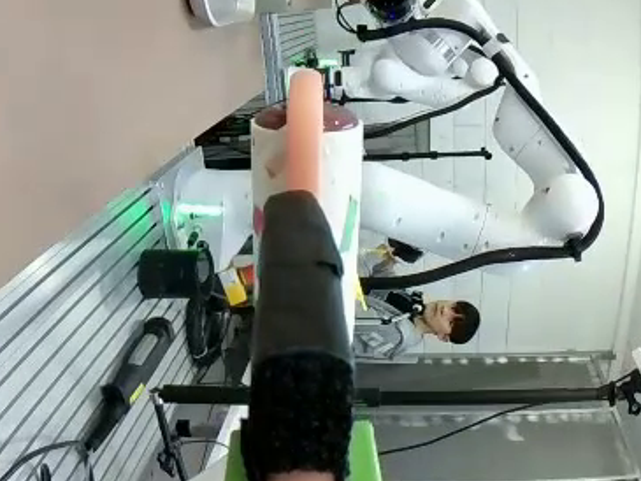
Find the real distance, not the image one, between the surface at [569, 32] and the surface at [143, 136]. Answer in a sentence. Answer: A straight line from the surface at [569, 32] to the surface at [143, 136] would be 375.6 cm long.
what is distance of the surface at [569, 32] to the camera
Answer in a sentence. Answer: The surface at [569, 32] sits 371.5 cm from the camera.
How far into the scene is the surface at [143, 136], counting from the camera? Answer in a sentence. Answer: The surface at [143, 136] appears at a camera distance of 64.3 cm.
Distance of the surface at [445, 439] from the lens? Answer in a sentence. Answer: The surface at [445, 439] appears at a camera distance of 369.3 cm.
